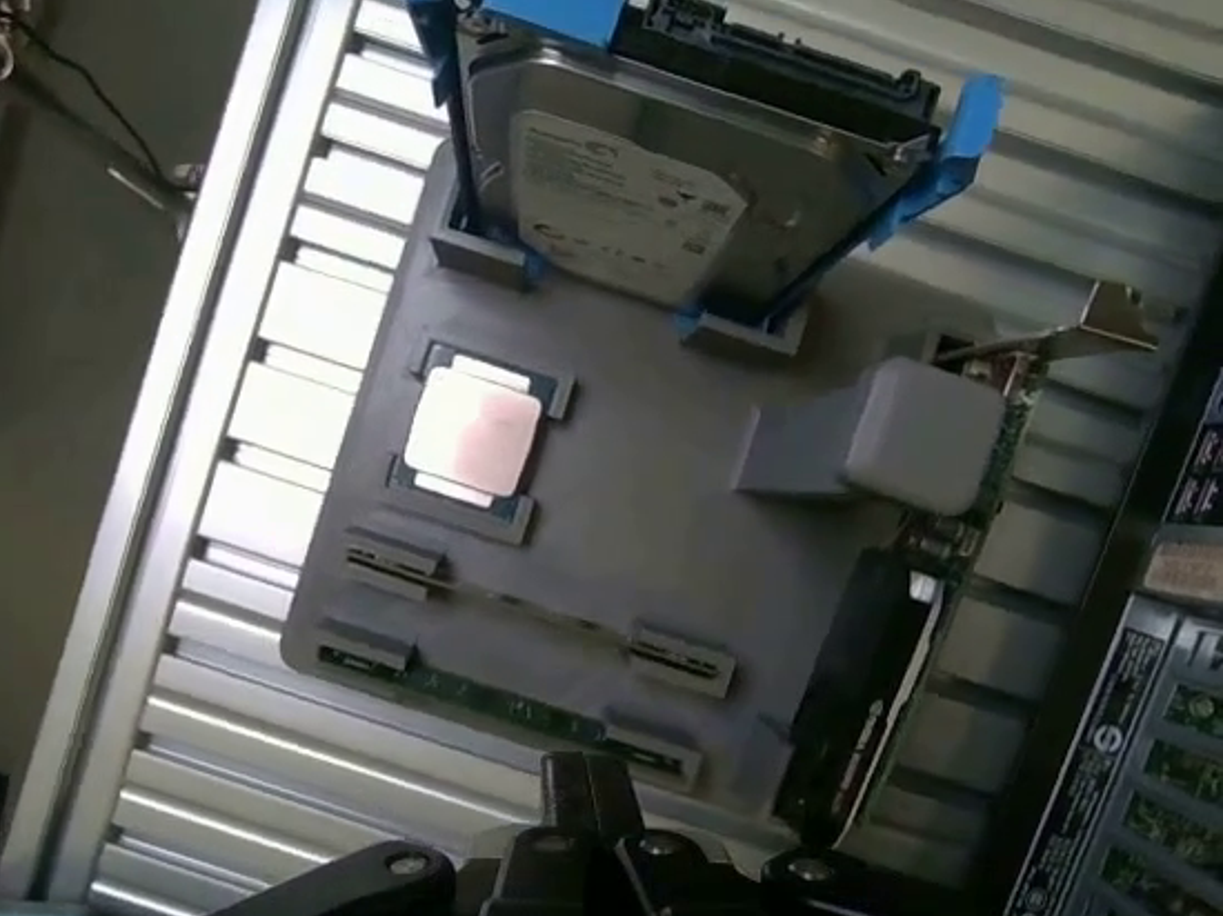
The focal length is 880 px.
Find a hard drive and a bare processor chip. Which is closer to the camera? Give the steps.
Hard drive: pixel (657, 181), depth ~ 21.4 cm
Bare processor chip: pixel (472, 427), depth ~ 31.1 cm
Compare the depths: 21.4 < 31.1
Closer to the camera: hard drive
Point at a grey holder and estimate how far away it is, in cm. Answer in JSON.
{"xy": [690, 505], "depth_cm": 32.4}
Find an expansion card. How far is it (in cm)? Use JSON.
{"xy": [890, 639], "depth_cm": 25.5}
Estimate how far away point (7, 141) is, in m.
1.168
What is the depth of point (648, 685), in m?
0.328
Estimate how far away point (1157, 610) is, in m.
0.310
